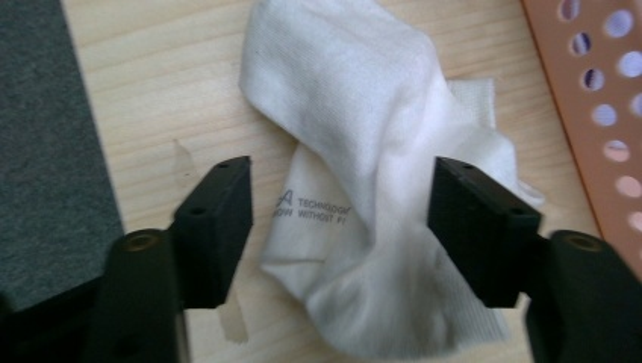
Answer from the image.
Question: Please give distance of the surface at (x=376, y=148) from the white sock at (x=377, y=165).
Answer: 0.9 cm

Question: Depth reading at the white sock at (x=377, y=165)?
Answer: 11.1 cm

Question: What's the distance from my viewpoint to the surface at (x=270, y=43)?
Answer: 12.7 cm

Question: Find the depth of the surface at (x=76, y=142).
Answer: 75.0 cm

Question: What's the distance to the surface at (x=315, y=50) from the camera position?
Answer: 11.9 cm

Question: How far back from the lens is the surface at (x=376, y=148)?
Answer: 11.8 cm

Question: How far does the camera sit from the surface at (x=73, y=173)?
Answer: 74.6 cm

